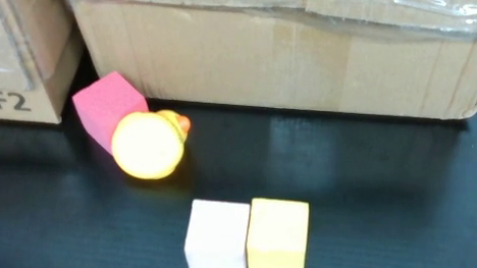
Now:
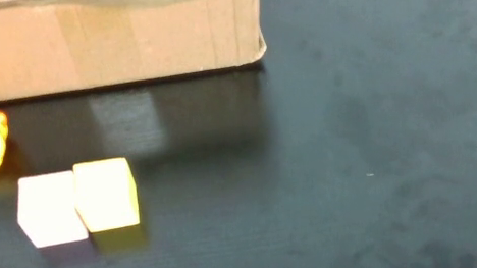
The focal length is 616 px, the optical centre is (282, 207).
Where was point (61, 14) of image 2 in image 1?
[279, 30]
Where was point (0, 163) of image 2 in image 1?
[172, 170]
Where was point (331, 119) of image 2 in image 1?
out of view
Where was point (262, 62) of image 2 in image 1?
[469, 121]
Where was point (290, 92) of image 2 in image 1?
out of view
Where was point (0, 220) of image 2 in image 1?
[160, 234]
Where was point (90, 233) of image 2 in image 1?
out of view
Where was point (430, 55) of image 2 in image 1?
out of view
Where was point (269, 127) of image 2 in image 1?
[466, 200]
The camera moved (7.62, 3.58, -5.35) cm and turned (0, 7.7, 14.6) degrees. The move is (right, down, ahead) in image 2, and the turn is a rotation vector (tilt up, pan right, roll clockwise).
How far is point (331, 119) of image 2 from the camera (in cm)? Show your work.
In image 1: out of view, so can't triangulate
Depth by eye ≈ 51.1 cm
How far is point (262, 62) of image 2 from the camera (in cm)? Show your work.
In image 1: (469, 121)
Lens distortion: small
Corrected for the turn = (469, 121) rotated by (0, -7.7, -14.6) degrees = (356, 91)
Disparity in x = 356 − 262 = 94 px
Pixels from centre = 356 − 282 = 74 px
Depth = (focal length × move right − pixels from centre × move ahead) / disparity = (616 × 7.62 − 74 × (-5.35)) / 94 = (4693.92 − (-395.9)) / 94 = 5089.82 / 94 = 54.1 cm
